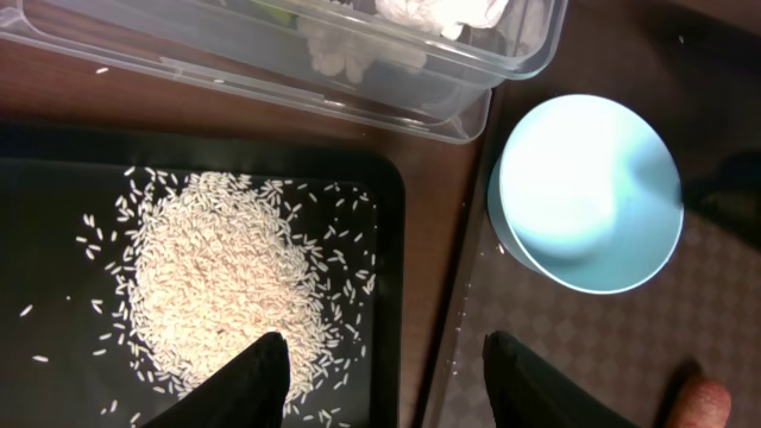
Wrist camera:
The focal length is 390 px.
[request] Given the gripper's current pointing direction, how far ahead of the fingertips is the black tray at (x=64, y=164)?
A) 476 mm
B) 265 mm
C) 147 mm
D) 82 mm
[reply] C)
[request] Left or right: where is the black tray relative to the jaws?
A) left
B) right
[reply] A)
